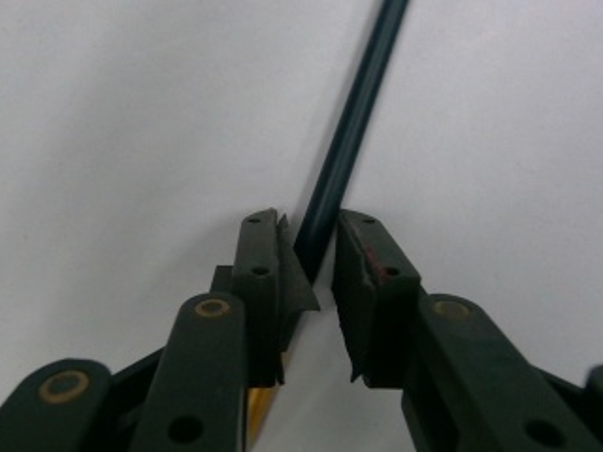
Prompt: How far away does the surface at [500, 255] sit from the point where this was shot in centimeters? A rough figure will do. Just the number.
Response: 11

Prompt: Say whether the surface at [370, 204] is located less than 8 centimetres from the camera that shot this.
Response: No.

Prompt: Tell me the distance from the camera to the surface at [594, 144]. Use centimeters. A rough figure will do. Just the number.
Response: 11

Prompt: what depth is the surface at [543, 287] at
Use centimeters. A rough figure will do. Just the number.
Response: 12

